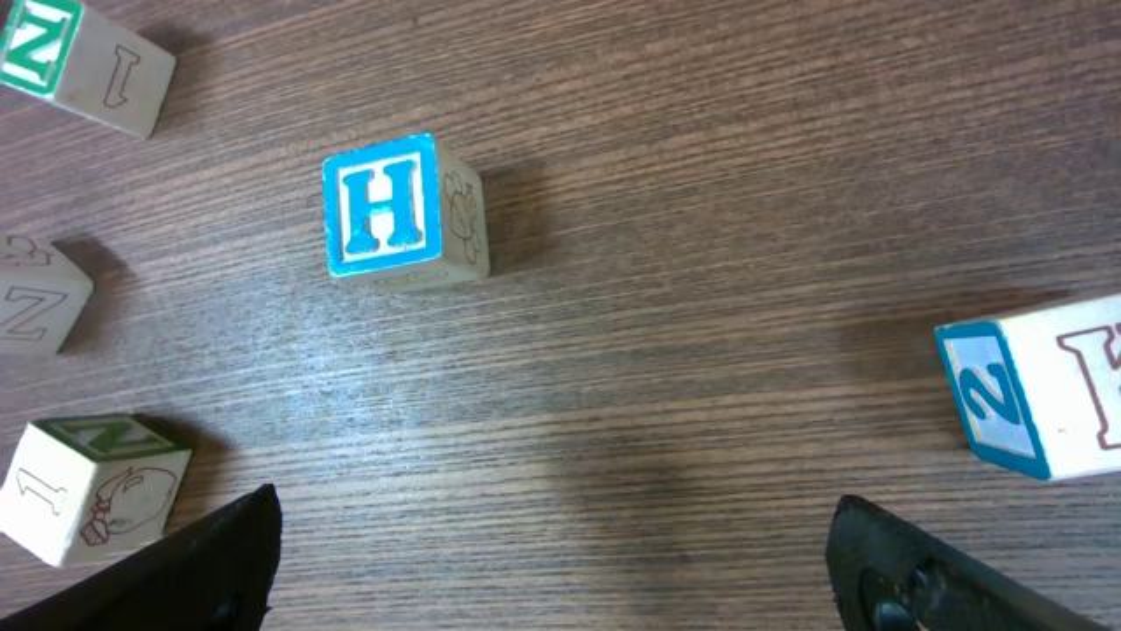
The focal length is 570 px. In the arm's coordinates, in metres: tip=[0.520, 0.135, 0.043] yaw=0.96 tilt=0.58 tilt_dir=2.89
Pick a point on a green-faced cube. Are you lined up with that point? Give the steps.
Green-faced cube: pixel (79, 62)
Spot straight below the gripper: (600, 474)
Error right in the picture ≈ -0.151 m
Error up in the picture ≈ 0.116 m
Picture right, in the arm's axes = (cos(yaw), sin(yaw)) = (cos(0.96), sin(0.96)) = (0.574, 0.819)
Picture up, in the arm's axes = (-sin(yaw), cos(yaw)) = (-0.819, 0.574)
Move = error right × picture right + error up × picture up = -0.151 × (0.574, 0.819) + 0.116 × (-0.819, 0.574) = (-0.182, -0.057) m
Target = tip + move = (0.520, 0.135) + (-0.182, -0.057) = (0.338, 0.078) m
Length of the move = √((-0.182)² + (-0.057)²) = 0.191 m
Lined up (within 0.02 m)? 0.191 ≥ 0.02, so no
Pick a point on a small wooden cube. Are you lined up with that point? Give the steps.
Small wooden cube: pixel (95, 474)
Spot straight below the gripper: (600, 474)
Error right in the picture ≈ -0.130 m
Error up in the picture ≈ -0.002 m
Picture right, in the arm's axes = (cos(yaw), sin(yaw)) = (cos(0.96), sin(0.96)) = (0.574, 0.819)
Picture up, in the arm's axes = (-sin(yaw), cos(yaw)) = (-0.819, 0.574)
Move = error right × picture right + error up × picture up = -0.130 × (0.574, 0.819) + (-0.002) × (-0.819, 0.574) = (-0.073, -0.108) m
Target = tip + move = (0.520, 0.135) + (-0.073, -0.108) = (0.447, 0.027) m
Length of the move = √((-0.073)² + (-0.108)²) = 0.130 m
Lined up (within 0.02 m)? 0.130 ≥ 0.02, so no
